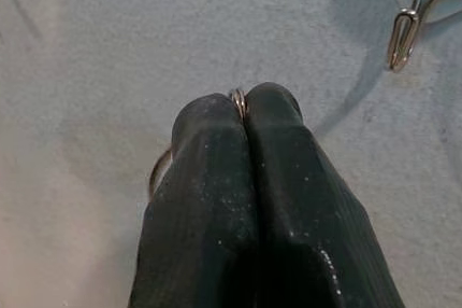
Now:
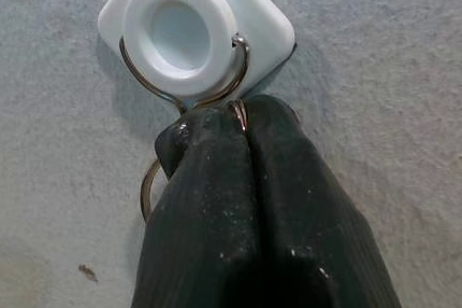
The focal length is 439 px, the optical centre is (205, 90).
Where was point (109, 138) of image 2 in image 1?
[304, 20]
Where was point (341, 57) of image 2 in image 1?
out of view
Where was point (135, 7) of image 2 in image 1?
out of view
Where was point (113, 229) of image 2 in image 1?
hidden
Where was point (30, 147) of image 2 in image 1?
[205, 18]
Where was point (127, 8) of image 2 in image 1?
out of view
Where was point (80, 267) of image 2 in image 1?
hidden
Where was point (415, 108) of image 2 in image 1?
out of view
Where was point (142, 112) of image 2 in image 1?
out of view
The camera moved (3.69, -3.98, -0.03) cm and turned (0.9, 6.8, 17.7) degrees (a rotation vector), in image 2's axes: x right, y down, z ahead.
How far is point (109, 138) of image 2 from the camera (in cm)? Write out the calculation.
Same point in image 1: (304, 20)
Lens distortion: small
Corrected for the turn = (304, 20) rotated by (-0.9, -6.8, -17.7) degrees = (227, 10)
Disparity in y = 10 - 138 = -128 px
Pixels from centre = 10 - 90 = -80 px
Depth = (focal length · move down - pixels from centre · move ahead) / disparity = (439 · (-3.98) - (-80) · (-0.03)) / (-128) = (-1747.22 - 2.4) / (-128) = -1749.62 / (-128) = 13.7 cm
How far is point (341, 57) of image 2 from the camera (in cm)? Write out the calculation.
Same point in image 1: out of view, so can't triangulate
Depth ≈ 9.5 cm
